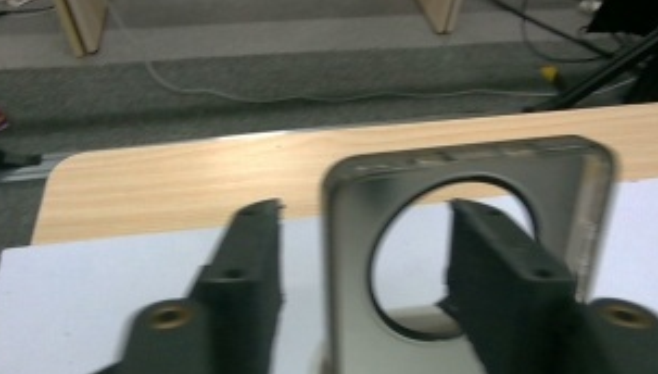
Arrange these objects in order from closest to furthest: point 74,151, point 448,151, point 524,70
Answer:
point 448,151 → point 74,151 → point 524,70

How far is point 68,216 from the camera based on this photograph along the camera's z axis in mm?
309

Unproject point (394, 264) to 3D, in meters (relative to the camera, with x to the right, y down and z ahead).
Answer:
(0.037, 0.044, 0.268)

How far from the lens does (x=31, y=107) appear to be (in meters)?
1.358

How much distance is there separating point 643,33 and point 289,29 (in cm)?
108.8

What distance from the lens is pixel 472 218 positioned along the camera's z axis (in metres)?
0.093

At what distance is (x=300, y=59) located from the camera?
61.32 inches

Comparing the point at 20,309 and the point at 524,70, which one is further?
the point at 524,70

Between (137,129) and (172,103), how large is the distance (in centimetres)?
13.6

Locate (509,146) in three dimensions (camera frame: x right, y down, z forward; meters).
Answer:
(0.047, -0.010, 0.125)

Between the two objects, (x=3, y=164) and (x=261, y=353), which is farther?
(x=3, y=164)

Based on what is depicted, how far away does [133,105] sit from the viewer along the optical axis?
1.381 m

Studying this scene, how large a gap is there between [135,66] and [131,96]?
15.5cm

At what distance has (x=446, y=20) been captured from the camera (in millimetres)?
1650

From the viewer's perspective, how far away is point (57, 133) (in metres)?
1.294

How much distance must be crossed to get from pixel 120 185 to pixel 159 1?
1.681 m

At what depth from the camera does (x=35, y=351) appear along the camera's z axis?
0.227 meters

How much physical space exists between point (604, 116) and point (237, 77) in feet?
4.050

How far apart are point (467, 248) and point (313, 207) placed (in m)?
0.233

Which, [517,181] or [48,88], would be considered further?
[48,88]

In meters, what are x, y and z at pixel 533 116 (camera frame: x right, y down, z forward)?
(0.172, -0.059, 0.400)

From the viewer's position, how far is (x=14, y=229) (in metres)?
1.079

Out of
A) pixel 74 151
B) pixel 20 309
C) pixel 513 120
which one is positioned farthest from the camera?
pixel 74 151
